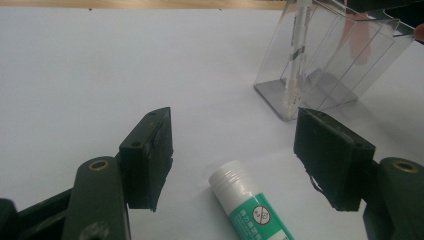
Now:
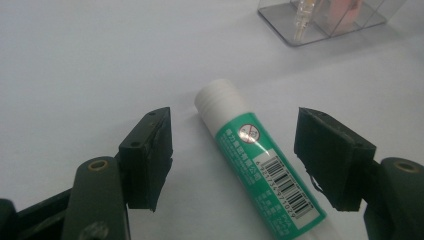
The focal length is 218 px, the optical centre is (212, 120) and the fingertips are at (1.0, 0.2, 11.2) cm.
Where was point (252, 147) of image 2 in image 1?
[265, 229]
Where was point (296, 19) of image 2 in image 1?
[285, 95]
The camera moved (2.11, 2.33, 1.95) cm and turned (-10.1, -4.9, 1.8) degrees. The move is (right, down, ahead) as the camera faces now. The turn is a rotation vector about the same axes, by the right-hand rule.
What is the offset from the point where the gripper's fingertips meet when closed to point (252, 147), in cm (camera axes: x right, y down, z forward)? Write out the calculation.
Match in image 1: (265, 229)
Lens distortion: small
With the camera's turn undone = (265, 229) rotated by (10.1, 4.9, -1.8) degrees = (284, 185)
Shift in y = 185 - 147 = 38 px
Pixels from centre = 185 - 120 = 65 px
Depth = (focal length * move down - pixels from centre * move ahead) / shift = (218 * 2.33 - 65 * 1.95) / 38 = (507.94 - 126.75) / 38 = 381.19 / 38 = 10.0 cm
Right of the camera = (x - centre x) * depth / focal length = (252 - 212) * 10.0 / 218 = 1.8 cm
Down from the camera = (y - centre y) * depth / focal length = (147 - 120) * 10.0 / 218 = 1.2 cm
Offset = (right, down, depth) - fingertips = (1.8, 1.2, 10.0) - (1.0, 0.2, 11.2) = (0.8, 1.0, -1.2) cm
Between the fingers? yes
